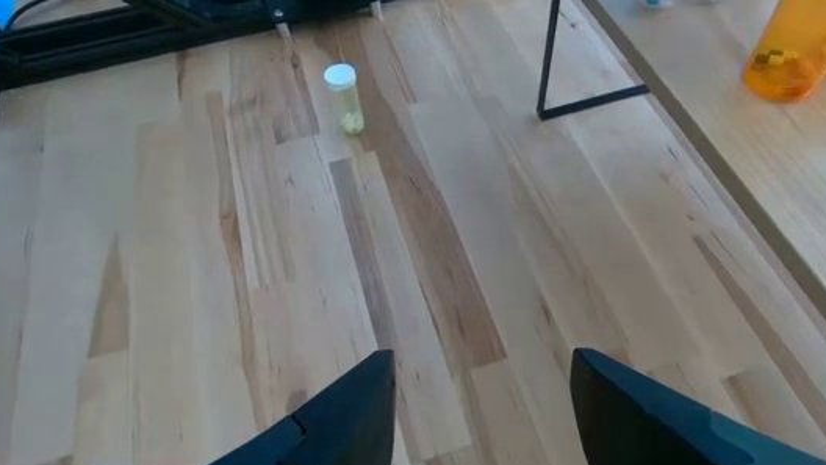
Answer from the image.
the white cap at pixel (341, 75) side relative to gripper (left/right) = left
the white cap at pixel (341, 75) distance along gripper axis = 37.5 centimeters
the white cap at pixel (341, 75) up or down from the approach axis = up
